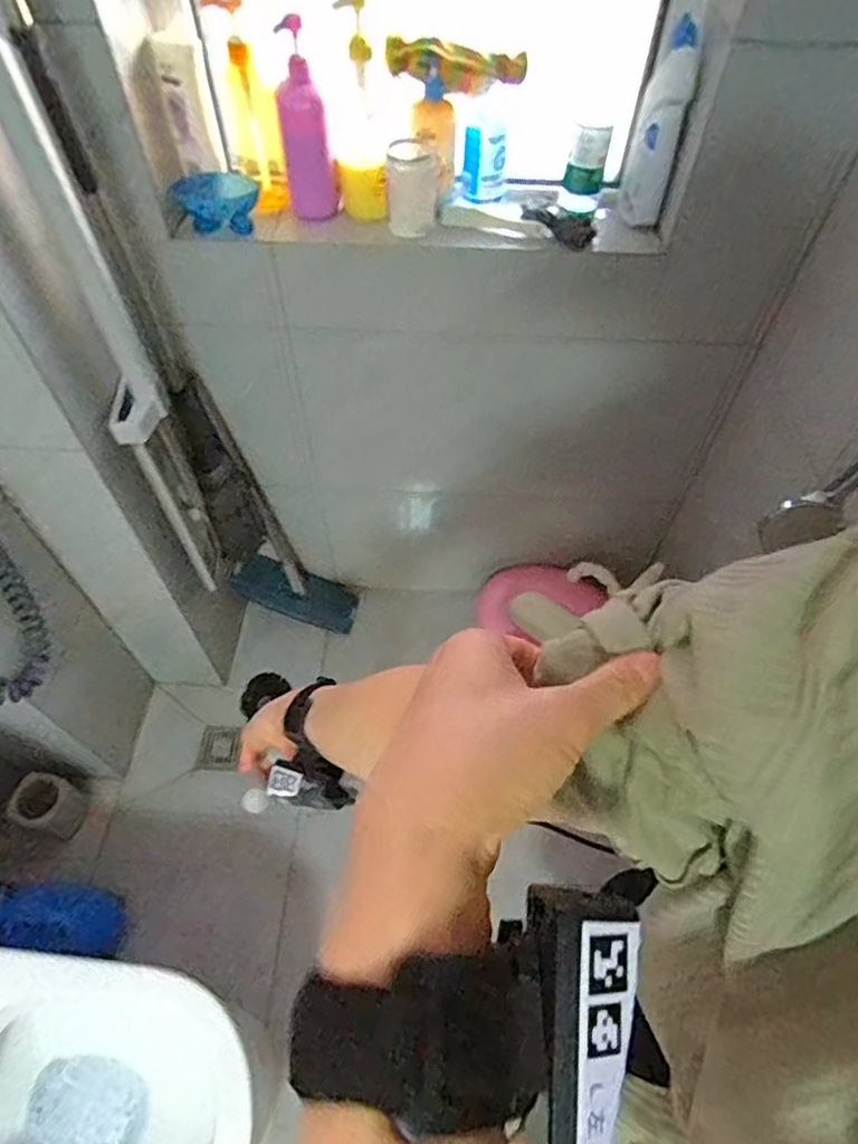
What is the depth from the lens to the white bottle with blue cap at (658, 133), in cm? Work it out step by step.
Opposite edges: (693, 11), (632, 228)
Physical span across the line of sight: about 32.8 cm
Span in the image = sqrt((693 - 632)^2 + (228 - 11)^2) = 225 px
Focal length: about 640 px
Distance = focal length * physical span / span in the image = 640 * 32.8 / 225 = 93.3 cm
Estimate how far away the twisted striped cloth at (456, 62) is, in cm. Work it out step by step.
Opposite edges: (384, 56), (525, 79)
Physical span across the line of sight: about 19.4 cm
Span in the image = sqrt((525 - 384)^2 + (79 - 56)^2) = 143 px
Distance = focal length * physical span / span in the image = 640 * 19.4 / 143 = 86.8 cm
